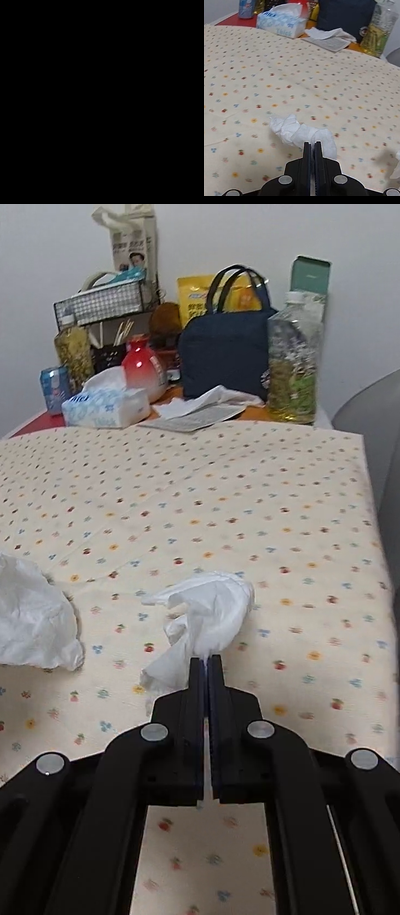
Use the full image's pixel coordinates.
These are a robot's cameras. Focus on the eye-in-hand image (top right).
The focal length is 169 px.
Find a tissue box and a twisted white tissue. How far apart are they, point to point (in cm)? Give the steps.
Tissue box: at (280, 22), depth ~ 45.0 cm
Twisted white tissue: at (300, 132), depth ~ 14.4 cm
Gap in the image plane ~ 27.5 cm
Depth gap = 45.0 - 14.4 = 30.6 cm
Distance = sqrt(gap in the image plane**2 + depth gap**2) = sqrt(27.5**2 + 30.6**2) = 41.1 cm
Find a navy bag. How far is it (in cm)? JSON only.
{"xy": [345, 11], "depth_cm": 53.6}
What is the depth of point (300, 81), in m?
0.333
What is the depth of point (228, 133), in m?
0.210
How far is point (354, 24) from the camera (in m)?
0.559
